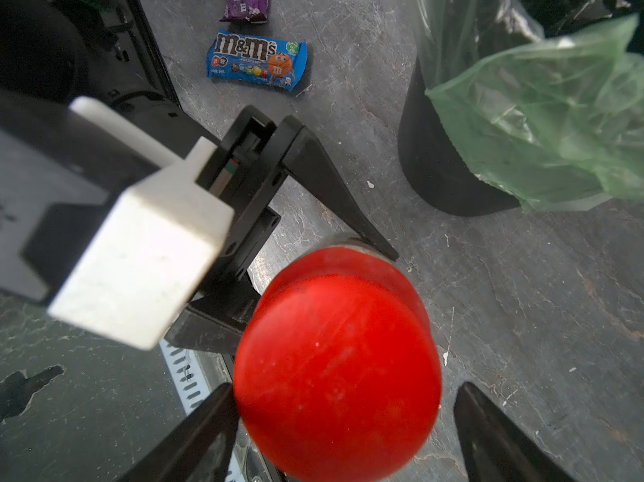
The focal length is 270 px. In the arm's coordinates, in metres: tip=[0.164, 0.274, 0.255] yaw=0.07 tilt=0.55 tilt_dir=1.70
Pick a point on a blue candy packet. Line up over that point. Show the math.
Blue candy packet: pixel (265, 61)
Spot straight below the gripper: (349, 396)
Gap right in the image: about -0.117 m
Gap up in the image: about 0.283 m
Image right, in the arm's axes = (cos(yaw), sin(yaw)) = (cos(0.07), sin(0.07)) = (0.998, 0.070)
Image up, in the arm's axes = (-sin(yaw), cos(yaw)) = (-0.070, 0.998)
Move = gap right * image right + gap up * image up = -0.117 * (0.998, 0.070) + 0.283 * (-0.070, 0.998) = (-0.137, 0.274) m
Target = tip + move = (0.164, 0.274) + (-0.137, 0.274) = (0.027, 0.548) m
Length of the move = sqrt((-0.137)^2 + 0.274^2) = 0.306 m
Lined up before the move (within 0.02 m)? 0.306 >= 0.02, so no
